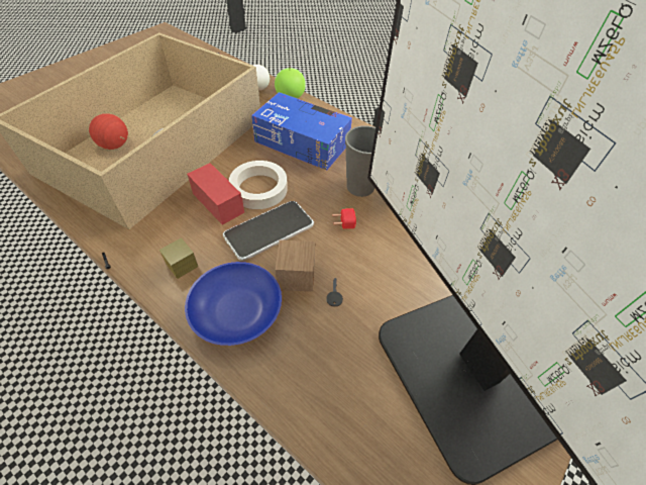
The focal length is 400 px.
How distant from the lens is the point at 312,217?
70.7 centimetres

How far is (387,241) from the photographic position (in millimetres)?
678

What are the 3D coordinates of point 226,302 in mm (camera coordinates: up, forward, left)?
(-89, 590, 143)

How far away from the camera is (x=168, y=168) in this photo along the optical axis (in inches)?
27.36

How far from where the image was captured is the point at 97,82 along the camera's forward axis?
0.785 m

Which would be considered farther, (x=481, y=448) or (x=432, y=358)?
(x=432, y=358)

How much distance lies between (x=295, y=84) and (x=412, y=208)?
506 mm

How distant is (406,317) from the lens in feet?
1.895

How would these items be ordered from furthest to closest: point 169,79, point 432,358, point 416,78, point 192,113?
point 169,79
point 192,113
point 432,358
point 416,78

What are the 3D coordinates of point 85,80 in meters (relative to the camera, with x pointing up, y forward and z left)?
(0.310, 0.762, 0.455)

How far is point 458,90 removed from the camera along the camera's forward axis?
382mm

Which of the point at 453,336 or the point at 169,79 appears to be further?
the point at 169,79

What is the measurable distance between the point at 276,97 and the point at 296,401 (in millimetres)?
598

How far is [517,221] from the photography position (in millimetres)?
362

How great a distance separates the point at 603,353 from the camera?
0.318 meters

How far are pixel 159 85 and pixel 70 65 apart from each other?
0.925ft

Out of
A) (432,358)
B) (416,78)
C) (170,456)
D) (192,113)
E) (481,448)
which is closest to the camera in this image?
(416,78)

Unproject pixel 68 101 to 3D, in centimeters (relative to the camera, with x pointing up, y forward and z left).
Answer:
(26.5, 75.1, 48.0)

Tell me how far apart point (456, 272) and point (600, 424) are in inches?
7.73

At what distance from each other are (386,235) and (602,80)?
0.445 m

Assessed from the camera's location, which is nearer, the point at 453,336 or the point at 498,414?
the point at 498,414

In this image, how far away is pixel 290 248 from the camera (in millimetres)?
594

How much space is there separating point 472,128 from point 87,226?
2.045ft
